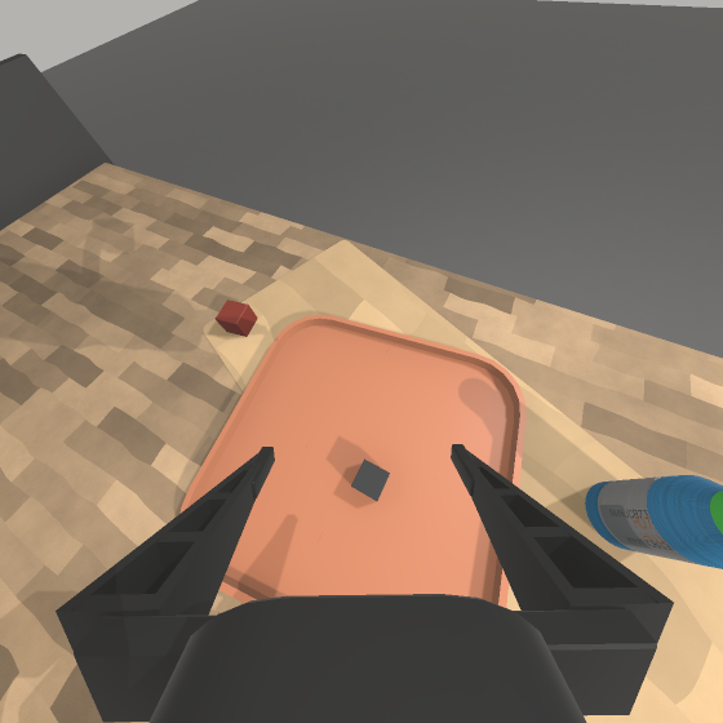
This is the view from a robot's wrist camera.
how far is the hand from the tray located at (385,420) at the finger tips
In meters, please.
Measured from the fingertips, the tray is 0.148 m away.

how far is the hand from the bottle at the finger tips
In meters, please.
Measured from the fingertips, the bottle is 0.190 m away.

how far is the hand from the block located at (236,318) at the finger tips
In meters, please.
Measured from the fingertips, the block located at (236,318) is 0.244 m away.

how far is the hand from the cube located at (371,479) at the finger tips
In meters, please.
Measured from the fingertips, the cube located at (371,479) is 0.115 m away.

